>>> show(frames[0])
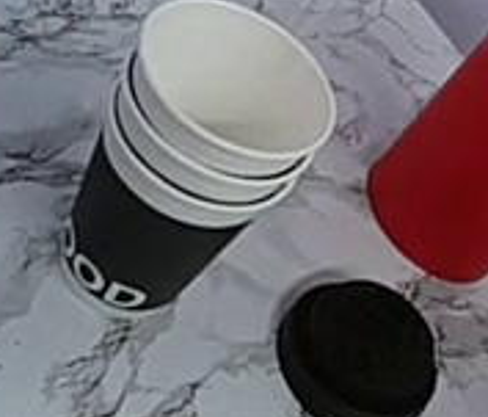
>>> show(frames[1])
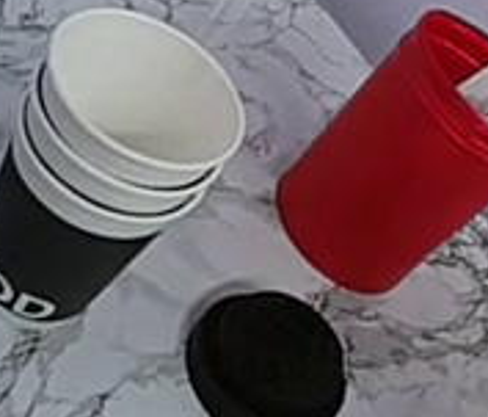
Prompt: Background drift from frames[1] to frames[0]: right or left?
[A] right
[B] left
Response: [A]

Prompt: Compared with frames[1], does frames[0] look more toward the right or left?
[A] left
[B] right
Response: [A]

